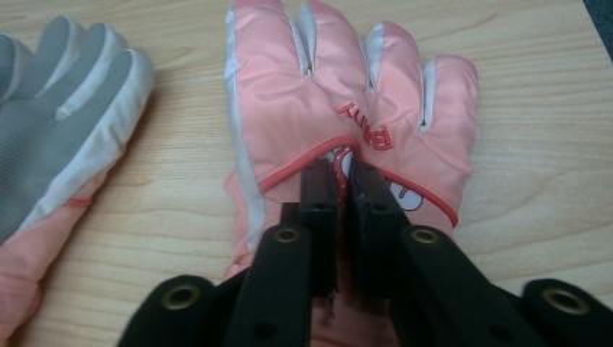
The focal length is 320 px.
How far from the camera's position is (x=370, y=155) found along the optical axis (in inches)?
4.51

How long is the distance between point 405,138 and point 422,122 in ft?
0.043

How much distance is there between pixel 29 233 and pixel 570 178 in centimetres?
22.9

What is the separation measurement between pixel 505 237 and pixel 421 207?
0.047 meters

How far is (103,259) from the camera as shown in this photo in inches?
5.89

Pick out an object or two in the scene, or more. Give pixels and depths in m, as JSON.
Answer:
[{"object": "pink glove", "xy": [347, 114], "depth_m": 0.114}]

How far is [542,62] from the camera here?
153 millimetres

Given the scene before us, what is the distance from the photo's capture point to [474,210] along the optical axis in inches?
5.07

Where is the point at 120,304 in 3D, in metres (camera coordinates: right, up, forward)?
(-0.082, -0.058, 0.139)

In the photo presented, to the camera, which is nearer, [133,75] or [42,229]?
[42,229]

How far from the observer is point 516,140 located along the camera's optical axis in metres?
0.138

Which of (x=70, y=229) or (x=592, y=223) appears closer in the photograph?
(x=592, y=223)

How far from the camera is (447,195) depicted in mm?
105

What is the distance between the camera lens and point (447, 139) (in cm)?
11.3

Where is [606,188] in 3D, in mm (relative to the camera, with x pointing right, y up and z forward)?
(119, -6, 123)

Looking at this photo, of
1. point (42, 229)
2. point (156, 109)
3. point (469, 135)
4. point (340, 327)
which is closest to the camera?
point (340, 327)

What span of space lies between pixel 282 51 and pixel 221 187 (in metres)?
0.070

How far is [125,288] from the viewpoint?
14.2cm
